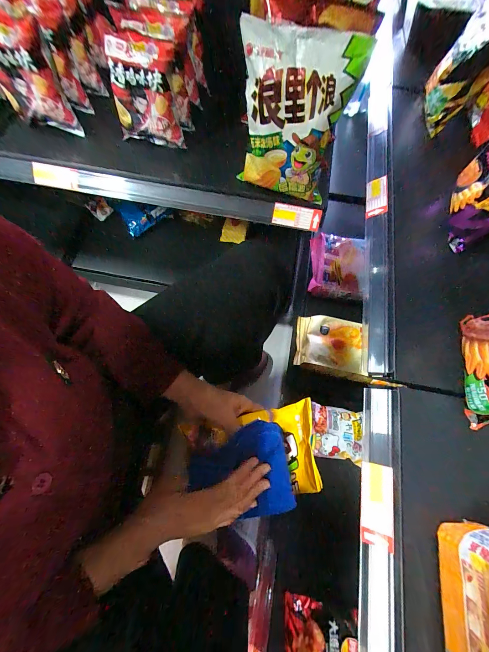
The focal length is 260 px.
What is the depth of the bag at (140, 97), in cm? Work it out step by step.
Edges: (135, 34), (152, 142)
Actual size ≈ 20.2 cm
Size in the image = √((152 − 135)² + (142 − 34)²) = 109 px
Depth = focal length × actual size / size in the image = 260 × 20.2 / 109 = 48.2 cm
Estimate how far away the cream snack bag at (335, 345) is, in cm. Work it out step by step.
Edges: (296, 345), (362, 345)
Actual size ≈ 17.6 cm
Size in the image = 362 − 296 = 66 px
Depth = focal length × actual size / size in the image = 260 × 17.6 / 66 = 69.3 cm
